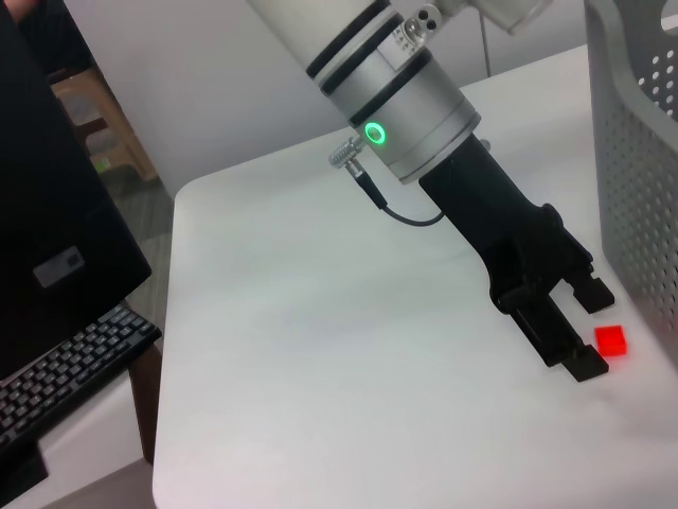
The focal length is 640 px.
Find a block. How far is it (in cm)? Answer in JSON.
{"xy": [609, 341], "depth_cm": 38.1}
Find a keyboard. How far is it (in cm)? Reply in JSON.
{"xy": [64, 371], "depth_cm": 79.4}
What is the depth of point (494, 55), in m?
0.696
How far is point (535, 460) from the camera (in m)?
0.347
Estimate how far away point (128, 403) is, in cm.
75.5
